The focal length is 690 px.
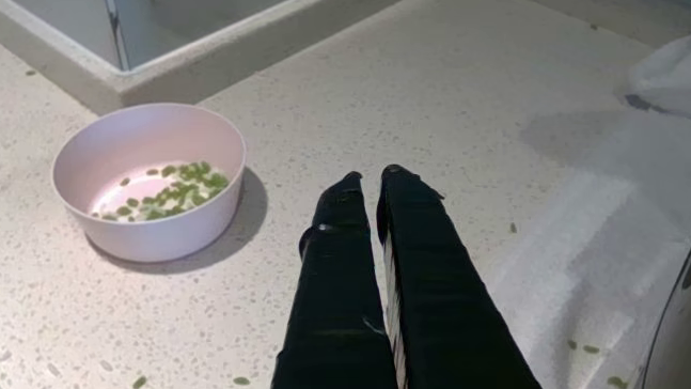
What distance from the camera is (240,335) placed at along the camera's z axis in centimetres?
37.4

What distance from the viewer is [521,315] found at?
38.4 centimetres

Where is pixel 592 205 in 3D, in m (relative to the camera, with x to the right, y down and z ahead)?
(0.160, 0.008, 0.454)

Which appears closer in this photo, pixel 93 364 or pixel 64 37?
pixel 93 364

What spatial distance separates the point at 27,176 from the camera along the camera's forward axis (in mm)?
473

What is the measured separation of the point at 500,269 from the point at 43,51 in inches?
15.67

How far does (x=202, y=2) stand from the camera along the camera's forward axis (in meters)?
0.522

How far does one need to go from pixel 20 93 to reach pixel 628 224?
46.9 centimetres

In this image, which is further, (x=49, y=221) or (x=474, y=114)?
(x=474, y=114)

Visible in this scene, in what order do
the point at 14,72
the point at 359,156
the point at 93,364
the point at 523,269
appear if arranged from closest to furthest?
1. the point at 93,364
2. the point at 523,269
3. the point at 359,156
4. the point at 14,72

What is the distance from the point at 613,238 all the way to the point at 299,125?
0.238 m

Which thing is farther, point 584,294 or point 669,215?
point 669,215

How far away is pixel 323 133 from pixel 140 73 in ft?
0.463

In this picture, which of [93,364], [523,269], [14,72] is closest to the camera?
[93,364]

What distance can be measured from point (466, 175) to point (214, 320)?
8.07 inches

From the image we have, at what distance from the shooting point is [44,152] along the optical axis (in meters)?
0.494

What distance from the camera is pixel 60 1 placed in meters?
0.512

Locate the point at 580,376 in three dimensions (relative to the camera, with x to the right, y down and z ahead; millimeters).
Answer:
(121, 95, 353)

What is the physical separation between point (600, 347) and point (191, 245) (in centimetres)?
23.9

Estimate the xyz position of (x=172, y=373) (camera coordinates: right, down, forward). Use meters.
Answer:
(-0.093, 0.095, 0.354)

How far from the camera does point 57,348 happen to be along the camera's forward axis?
364 millimetres

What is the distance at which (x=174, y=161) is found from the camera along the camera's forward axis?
1.562ft

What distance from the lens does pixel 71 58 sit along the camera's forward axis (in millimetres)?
520
